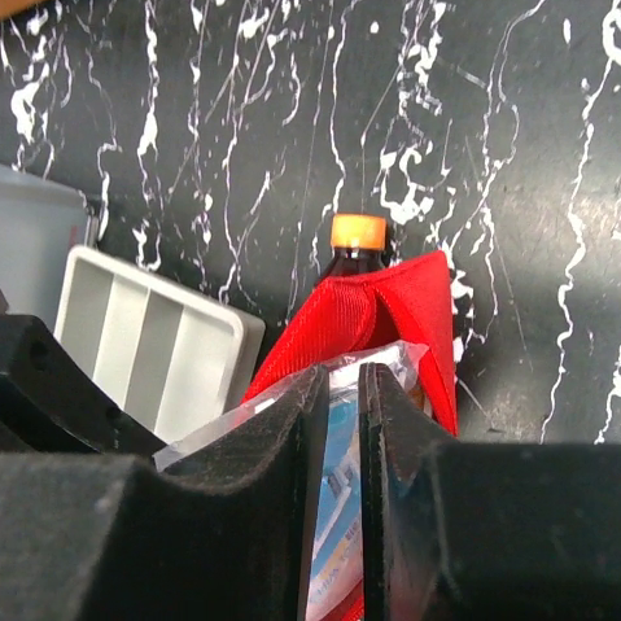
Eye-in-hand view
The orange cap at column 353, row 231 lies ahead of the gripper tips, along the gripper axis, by 115 mm.
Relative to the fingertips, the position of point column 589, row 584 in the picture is lower.
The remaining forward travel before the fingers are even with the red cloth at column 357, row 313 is 23 mm.
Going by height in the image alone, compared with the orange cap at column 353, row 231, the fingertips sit lower.
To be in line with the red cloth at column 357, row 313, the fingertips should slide 4 mm right.
